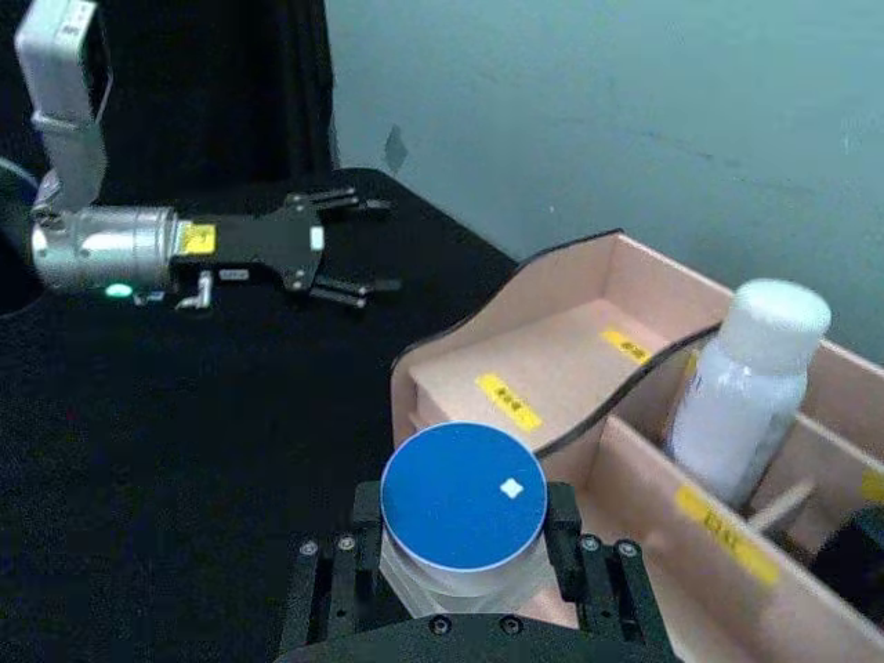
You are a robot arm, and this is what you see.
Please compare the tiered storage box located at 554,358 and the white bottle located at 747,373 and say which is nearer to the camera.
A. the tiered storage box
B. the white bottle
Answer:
B
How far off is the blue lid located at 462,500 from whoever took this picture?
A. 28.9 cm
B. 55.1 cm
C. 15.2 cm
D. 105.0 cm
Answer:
C
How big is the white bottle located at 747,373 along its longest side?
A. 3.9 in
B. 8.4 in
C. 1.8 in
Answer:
A
